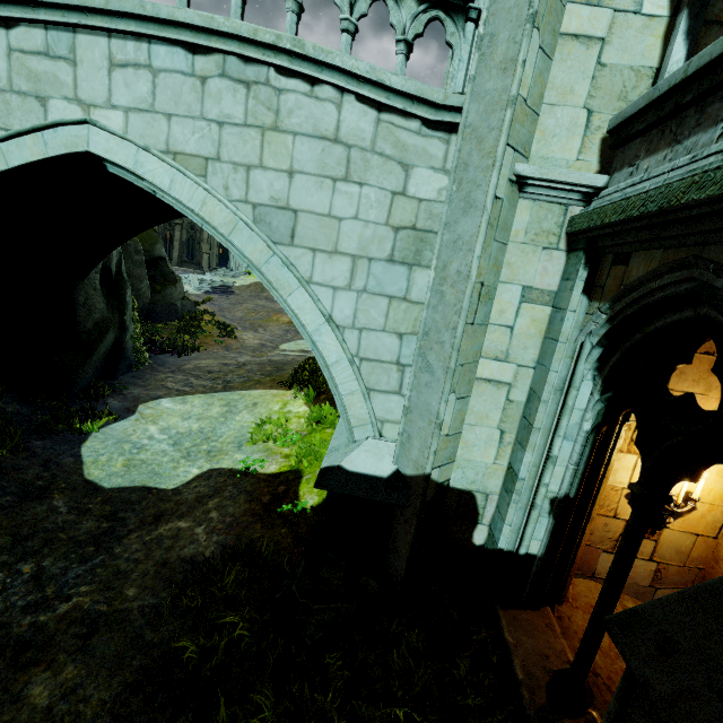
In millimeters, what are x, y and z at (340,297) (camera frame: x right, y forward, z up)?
(-271, 4695, 829)

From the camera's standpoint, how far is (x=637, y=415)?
3.22 meters

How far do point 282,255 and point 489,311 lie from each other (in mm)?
2636

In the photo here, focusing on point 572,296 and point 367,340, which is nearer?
point 572,296

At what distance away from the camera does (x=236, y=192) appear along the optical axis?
4.52 metres

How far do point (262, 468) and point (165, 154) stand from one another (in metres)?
5.48

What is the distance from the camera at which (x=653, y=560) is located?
486 centimetres

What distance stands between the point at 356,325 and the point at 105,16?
14.9 feet

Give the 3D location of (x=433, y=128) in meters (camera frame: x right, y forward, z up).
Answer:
(0.83, 4.16, 2.68)

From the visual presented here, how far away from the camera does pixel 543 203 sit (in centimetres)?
400

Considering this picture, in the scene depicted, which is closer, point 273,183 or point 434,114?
point 434,114

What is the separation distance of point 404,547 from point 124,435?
690 cm

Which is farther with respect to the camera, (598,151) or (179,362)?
(179,362)

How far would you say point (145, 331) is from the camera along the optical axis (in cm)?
1579

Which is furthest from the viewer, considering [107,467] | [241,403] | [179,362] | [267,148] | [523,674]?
[179,362]

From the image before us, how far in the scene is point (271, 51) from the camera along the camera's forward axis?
4051 mm

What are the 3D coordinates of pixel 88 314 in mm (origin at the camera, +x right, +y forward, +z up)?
(-6627, 8781, 1139)

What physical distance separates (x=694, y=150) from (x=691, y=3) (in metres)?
1.86

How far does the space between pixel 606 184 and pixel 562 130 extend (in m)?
0.74

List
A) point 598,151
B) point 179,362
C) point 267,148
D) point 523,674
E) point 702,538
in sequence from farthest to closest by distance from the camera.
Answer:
point 179,362, point 702,538, point 267,148, point 598,151, point 523,674

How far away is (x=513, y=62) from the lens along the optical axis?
3398 mm

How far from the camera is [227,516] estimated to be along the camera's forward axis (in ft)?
19.9

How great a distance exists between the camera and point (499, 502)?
15.7 feet
